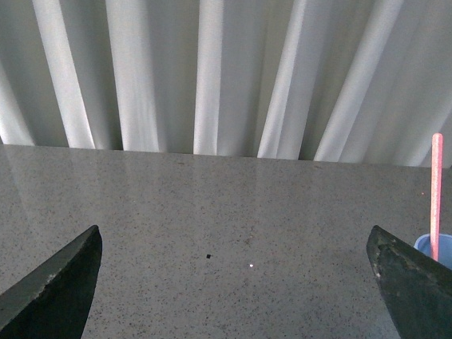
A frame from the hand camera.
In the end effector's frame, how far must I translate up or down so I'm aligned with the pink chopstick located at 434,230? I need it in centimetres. 12.7 cm down
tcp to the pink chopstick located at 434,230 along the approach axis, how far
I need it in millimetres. 152 mm
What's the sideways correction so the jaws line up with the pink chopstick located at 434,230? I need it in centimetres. 21.0 cm to the right
